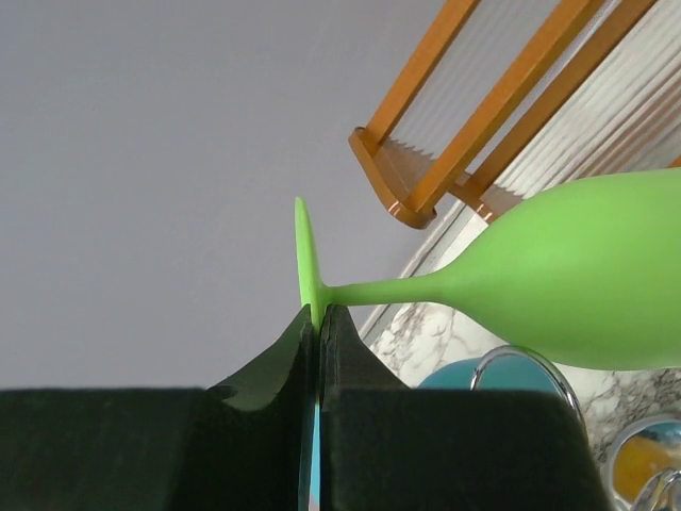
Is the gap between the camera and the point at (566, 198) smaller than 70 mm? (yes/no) No
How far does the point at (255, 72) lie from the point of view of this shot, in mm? 414 mm
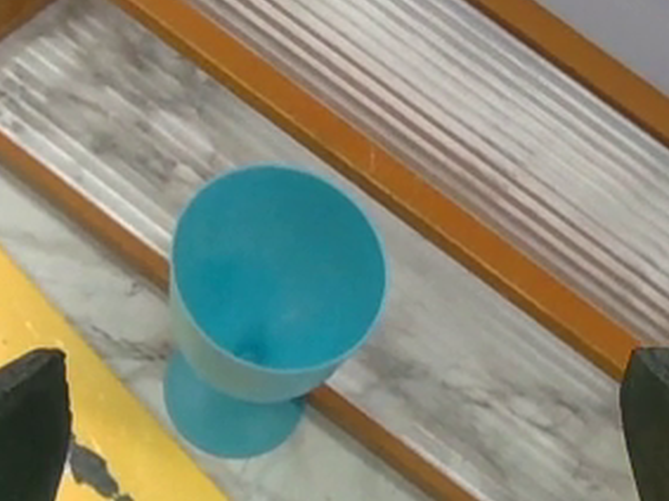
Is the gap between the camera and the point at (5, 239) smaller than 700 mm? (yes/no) Yes
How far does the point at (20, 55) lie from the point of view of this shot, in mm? 560 mm
